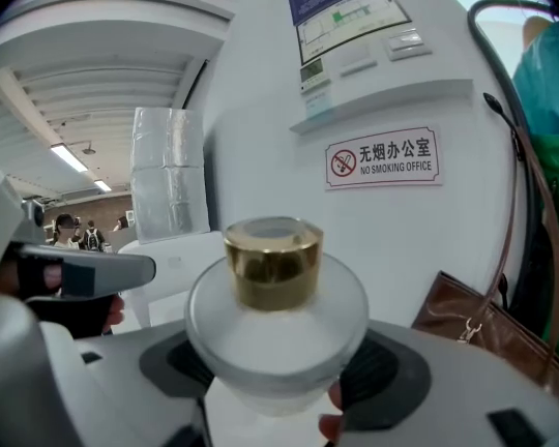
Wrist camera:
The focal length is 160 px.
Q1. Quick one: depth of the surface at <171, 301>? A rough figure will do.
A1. 51 cm

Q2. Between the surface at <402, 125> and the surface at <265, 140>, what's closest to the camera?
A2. the surface at <402, 125>

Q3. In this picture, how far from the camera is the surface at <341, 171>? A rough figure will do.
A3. 35 cm

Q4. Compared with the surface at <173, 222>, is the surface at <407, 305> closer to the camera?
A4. yes

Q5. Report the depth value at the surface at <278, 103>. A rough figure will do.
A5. 46 cm

